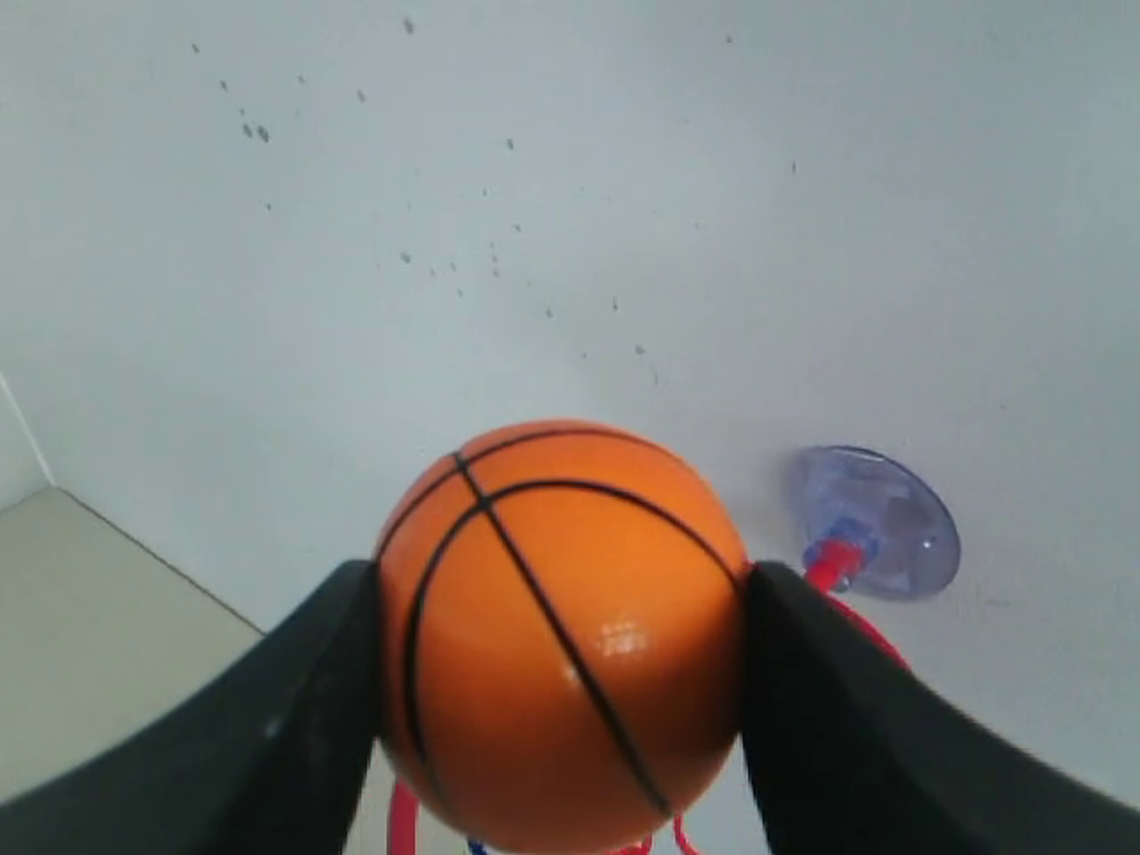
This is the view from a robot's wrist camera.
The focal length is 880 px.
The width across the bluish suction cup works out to 3.7 centimetres.
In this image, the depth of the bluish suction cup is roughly 19.9 centimetres.
